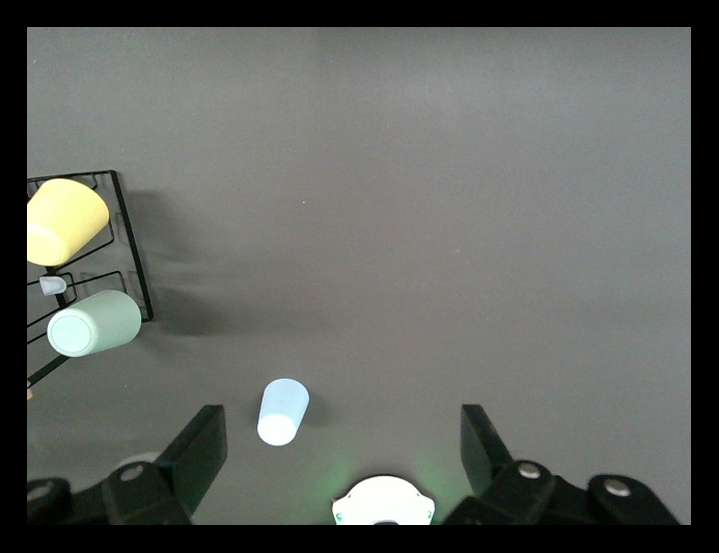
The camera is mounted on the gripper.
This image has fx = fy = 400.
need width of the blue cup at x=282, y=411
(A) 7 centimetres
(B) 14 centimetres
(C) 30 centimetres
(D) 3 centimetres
(A) 7 centimetres
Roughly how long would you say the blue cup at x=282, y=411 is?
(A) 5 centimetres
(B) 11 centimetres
(B) 11 centimetres
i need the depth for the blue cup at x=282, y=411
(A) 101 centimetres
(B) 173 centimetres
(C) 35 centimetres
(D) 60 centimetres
(D) 60 centimetres
